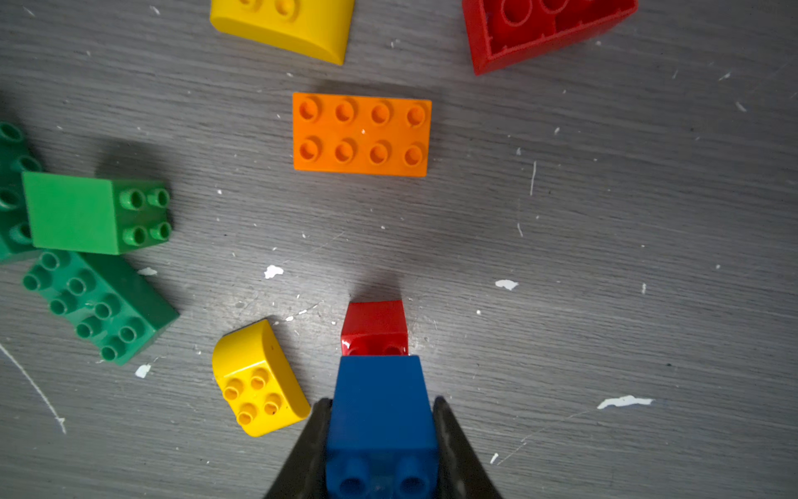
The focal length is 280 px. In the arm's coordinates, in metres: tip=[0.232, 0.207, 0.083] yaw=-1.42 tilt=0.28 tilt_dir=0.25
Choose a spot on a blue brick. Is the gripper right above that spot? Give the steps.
Blue brick: pixel (380, 379)
Going straight down, the gripper lands at: (386, 411)
Gap right in the picture ≈ -0.001 m
Gap up in the picture ≈ 0.010 m
Picture right, in the arm's axes = (cos(yaw), sin(yaw)) = (cos(-1.42), sin(-1.42)) = (0.150, -0.989)
Picture up, in the arm's axes = (-sin(yaw), cos(yaw)) = (0.989, 0.150)
Move = gap right × picture right + gap up × picture up = -0.001 × (0.150, -0.989) + 0.010 × (0.989, 0.150) = (0.010, 0.002) m
New position = tip + move = (0.232, 0.207) + (0.010, 0.002) = (0.242, 0.209) m
Distance to move = √(0.010² + 0.002²) = 0.010 m
Lined up (within 0.02 m)? 0.010 < 0.02, so yes
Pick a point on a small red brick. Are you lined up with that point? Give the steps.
Small red brick: pixel (375, 322)
Going straight down, the gripper lands at: (386, 411)
Gap right in the picture ≈ -0.007 m
Gap up in the picture ≈ 0.010 m
Picture right, in the arm's axes = (cos(yaw), sin(yaw)) = (cos(-1.42), sin(-1.42)) = (0.150, -0.989)
Picture up, in the arm's axes = (-sin(yaw), cos(yaw)) = (0.989, 0.150)
Move = gap right × picture right + gap up × picture up = -0.007 × (0.150, -0.989) + 0.010 × (0.989, 0.150) = (0.009, 0.008) m
New position = tip + move = (0.232, 0.207) + (0.009, 0.008) = (0.241, 0.215) m
Distance to move = √(0.009² + 0.008²) = 0.012 m
Lined up (within 0.02 m)? 0.012 < 0.02, so yes
